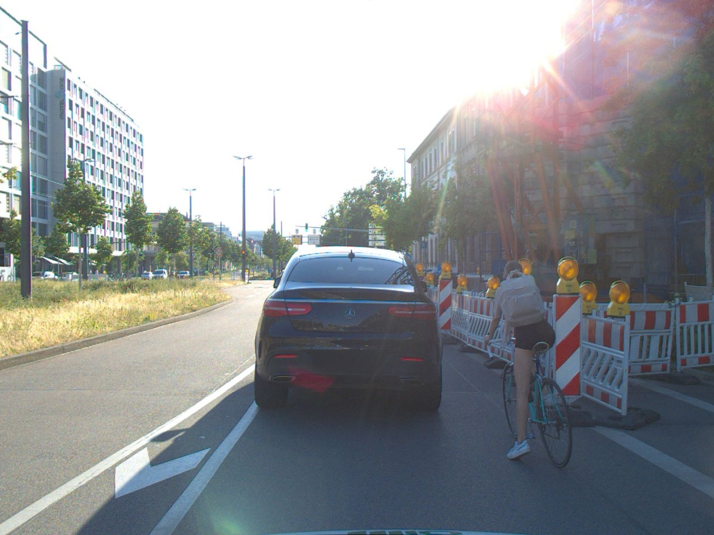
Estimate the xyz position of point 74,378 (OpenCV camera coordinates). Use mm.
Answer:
(-3768, 1416, 9658)

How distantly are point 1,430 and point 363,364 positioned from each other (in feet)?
10.9

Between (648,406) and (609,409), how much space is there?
2.55 feet

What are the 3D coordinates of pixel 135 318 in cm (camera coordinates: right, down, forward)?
(-556, 123, 1816)

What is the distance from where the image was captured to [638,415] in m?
7.28

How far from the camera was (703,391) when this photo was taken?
9.37 metres

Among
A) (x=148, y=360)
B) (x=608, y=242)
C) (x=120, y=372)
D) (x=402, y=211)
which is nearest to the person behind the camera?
(x=120, y=372)

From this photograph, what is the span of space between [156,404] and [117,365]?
10.8 feet

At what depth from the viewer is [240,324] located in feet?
63.1

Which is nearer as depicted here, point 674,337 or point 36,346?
point 674,337

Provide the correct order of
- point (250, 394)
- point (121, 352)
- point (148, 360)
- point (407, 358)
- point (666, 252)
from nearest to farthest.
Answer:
point (407, 358) < point (250, 394) < point (148, 360) < point (121, 352) < point (666, 252)

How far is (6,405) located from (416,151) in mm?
61969

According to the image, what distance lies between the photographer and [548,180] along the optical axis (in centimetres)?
1479

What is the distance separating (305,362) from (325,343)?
0.87ft

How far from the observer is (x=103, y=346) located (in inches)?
526

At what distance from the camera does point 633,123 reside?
13.1 m

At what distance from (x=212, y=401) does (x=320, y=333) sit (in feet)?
6.18

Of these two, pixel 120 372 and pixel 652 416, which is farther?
pixel 120 372

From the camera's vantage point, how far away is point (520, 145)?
15.0 meters

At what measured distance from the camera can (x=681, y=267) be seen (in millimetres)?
19021

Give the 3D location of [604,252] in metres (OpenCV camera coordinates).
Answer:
(5.55, -0.33, 16.07)

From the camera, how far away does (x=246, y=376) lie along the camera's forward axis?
32.7 feet

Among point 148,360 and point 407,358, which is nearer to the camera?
point 407,358
